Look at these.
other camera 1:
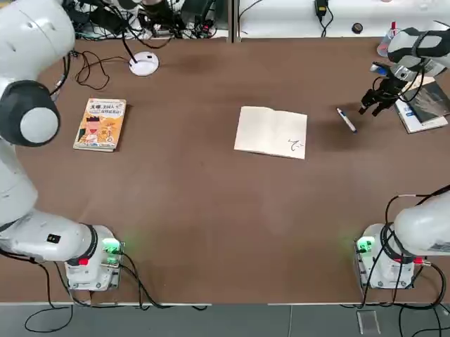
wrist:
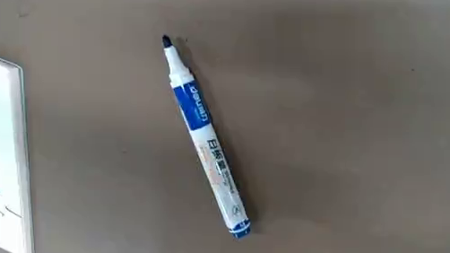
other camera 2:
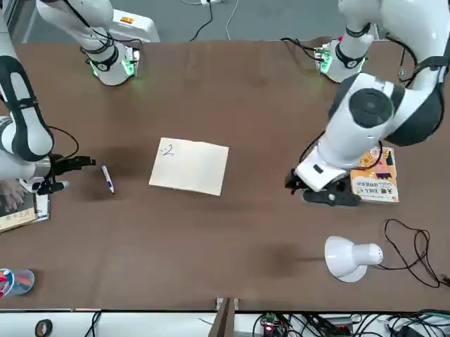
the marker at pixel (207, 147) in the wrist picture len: 13.6 cm
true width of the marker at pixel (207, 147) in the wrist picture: 1.5 cm
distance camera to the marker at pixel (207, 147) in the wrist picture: 21.3 cm
